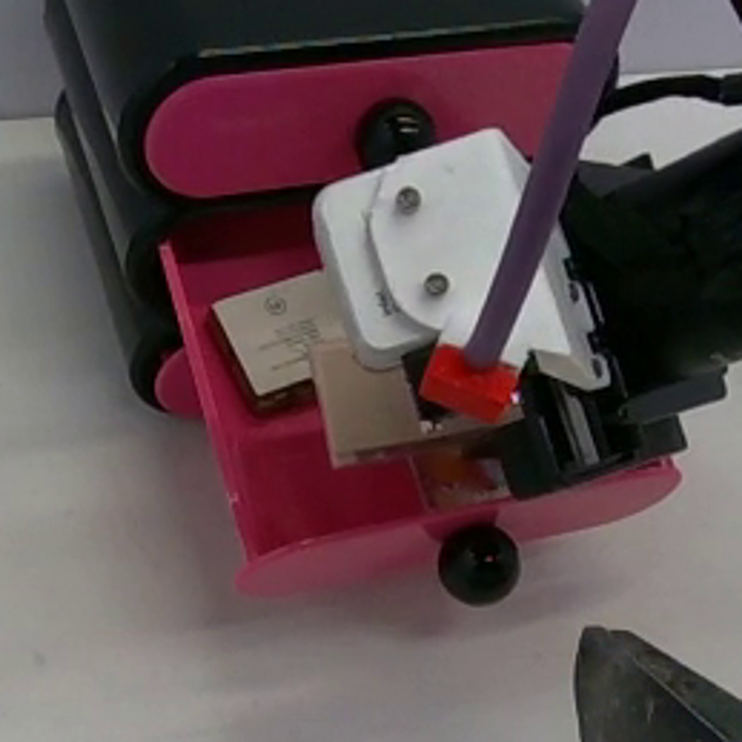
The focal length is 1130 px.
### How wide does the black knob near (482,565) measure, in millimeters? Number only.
29

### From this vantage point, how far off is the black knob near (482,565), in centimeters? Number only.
40.3

